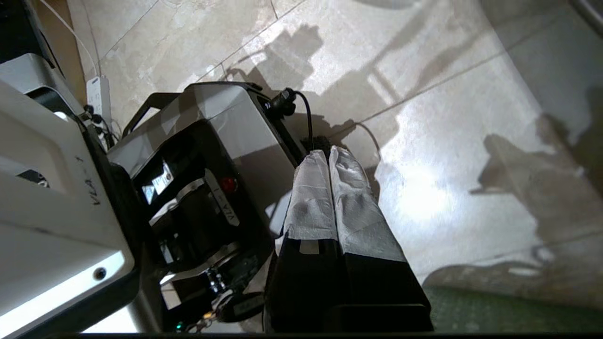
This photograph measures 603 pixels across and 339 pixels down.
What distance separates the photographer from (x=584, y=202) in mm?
480

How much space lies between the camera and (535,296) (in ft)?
1.66

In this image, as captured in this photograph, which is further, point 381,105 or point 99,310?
point 381,105

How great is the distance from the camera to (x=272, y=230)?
1.511 feet

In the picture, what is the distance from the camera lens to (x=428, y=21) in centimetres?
59.4

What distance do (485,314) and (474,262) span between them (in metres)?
0.11

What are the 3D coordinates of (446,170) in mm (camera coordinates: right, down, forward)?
(270, -1, 575)

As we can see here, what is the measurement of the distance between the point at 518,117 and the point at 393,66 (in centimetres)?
24.6

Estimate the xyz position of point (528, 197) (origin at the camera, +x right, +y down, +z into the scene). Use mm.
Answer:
(382, 47, 515)

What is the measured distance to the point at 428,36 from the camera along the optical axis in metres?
0.59

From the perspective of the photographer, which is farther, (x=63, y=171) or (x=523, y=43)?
(x=523, y=43)

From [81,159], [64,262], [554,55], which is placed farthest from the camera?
[554,55]

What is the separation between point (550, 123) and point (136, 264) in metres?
0.64

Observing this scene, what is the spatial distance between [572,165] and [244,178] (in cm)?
52.9

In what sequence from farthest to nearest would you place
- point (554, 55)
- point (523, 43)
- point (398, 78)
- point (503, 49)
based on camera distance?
point (398, 78) > point (503, 49) > point (523, 43) > point (554, 55)

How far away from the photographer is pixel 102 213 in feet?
0.97

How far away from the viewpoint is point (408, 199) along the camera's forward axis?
0.61m

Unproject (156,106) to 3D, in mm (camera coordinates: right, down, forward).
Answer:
(-309, -134, 633)

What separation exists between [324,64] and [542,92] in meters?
0.41

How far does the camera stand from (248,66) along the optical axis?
2.617 ft

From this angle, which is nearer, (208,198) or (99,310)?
(99,310)

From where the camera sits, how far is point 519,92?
0.52m

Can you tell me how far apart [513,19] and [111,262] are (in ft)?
1.93
